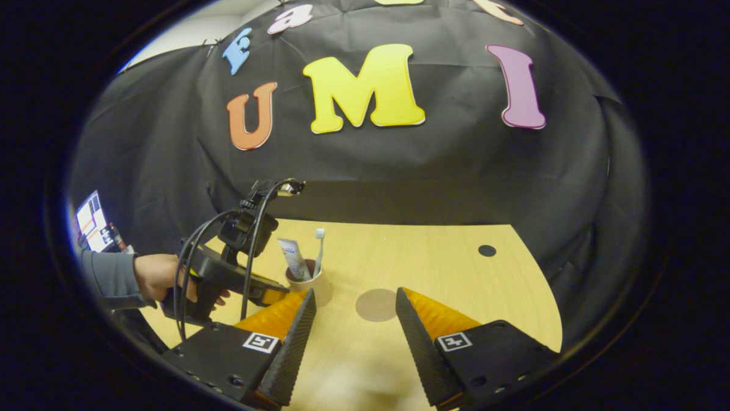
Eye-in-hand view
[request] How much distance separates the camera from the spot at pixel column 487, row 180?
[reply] About 482 millimeters.
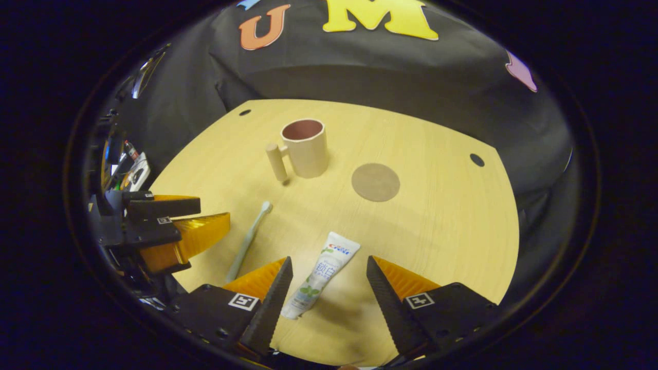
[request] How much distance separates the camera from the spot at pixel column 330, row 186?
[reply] About 327 millimeters.
